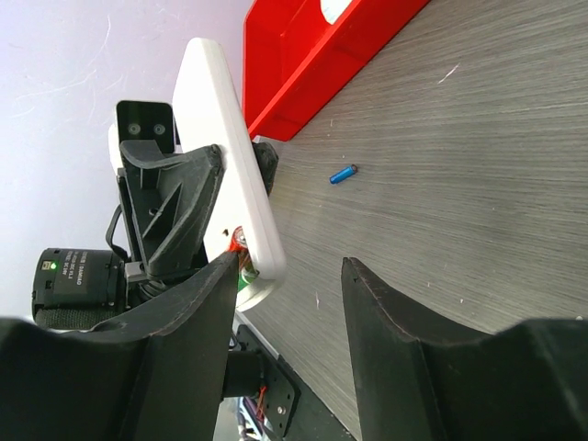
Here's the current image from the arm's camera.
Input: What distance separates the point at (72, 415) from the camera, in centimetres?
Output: 4.5
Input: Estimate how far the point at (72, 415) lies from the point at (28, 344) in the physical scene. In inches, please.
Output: 0.6
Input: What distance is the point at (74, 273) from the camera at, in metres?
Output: 0.250
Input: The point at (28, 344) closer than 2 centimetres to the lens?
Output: no
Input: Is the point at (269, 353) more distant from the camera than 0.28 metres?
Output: yes
